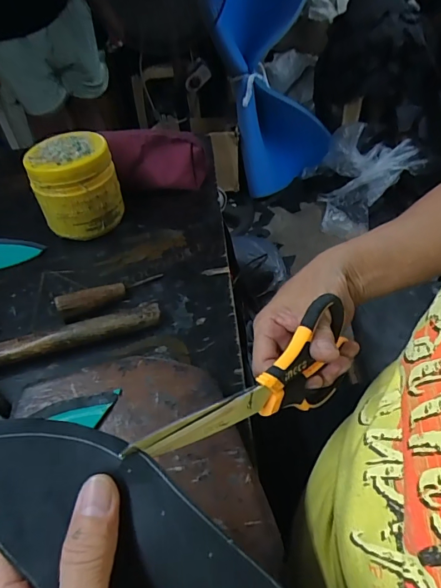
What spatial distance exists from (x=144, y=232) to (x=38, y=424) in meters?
0.36

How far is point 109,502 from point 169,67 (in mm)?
2004

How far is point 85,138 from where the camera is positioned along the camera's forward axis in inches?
19.18

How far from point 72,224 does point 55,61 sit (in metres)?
1.30

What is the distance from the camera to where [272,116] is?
1.73m

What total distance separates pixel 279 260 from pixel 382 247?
0.86 meters

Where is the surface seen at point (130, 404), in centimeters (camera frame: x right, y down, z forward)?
(-7.2, 8.9, 33.4)

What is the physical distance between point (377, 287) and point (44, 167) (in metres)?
0.36

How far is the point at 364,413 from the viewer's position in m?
0.29

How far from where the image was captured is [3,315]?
0.44 meters

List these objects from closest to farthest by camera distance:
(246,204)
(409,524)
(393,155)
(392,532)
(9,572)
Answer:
(9,572), (409,524), (392,532), (393,155), (246,204)

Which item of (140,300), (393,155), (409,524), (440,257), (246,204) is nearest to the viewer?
(409,524)

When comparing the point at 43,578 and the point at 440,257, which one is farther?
the point at 440,257

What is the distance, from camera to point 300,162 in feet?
6.30

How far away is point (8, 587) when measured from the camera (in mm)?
169

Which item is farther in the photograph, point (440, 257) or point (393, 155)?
point (393, 155)

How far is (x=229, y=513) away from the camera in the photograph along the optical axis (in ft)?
0.90

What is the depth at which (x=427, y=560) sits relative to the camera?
18.4 centimetres

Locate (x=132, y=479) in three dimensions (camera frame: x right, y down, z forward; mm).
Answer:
(-40, 85, 190)

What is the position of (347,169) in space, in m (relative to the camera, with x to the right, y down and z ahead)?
(0.497, -0.489, 1.628)

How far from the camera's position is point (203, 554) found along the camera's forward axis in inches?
7.20

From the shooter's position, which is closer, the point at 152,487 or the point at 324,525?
the point at 152,487

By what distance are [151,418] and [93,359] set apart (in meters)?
0.10
